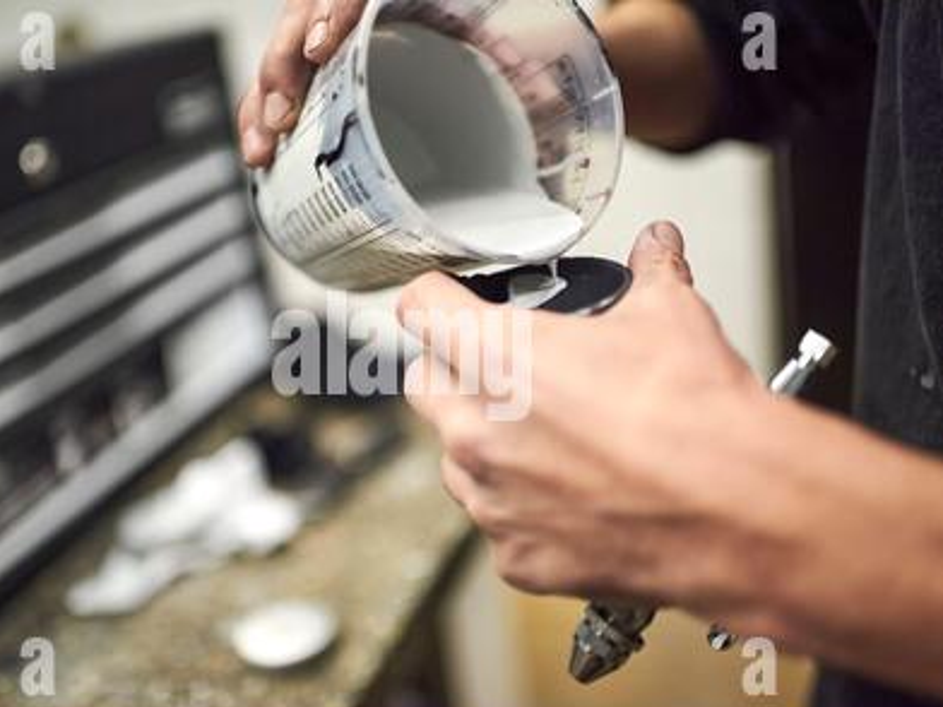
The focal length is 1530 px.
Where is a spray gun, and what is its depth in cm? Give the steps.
Location: (629, 621)
Endpoints: (585, 681), (828, 340)
Apparent size = √((828 − 585)² + (681 − 340)²) = 419 px
True size ≈ 15.0 cm
Distance = focal length × true size / apparent size = 1530 × 15.0 / 419 = 54.8 cm
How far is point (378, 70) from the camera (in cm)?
59.3
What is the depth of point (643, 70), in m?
0.675
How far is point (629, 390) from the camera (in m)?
0.455
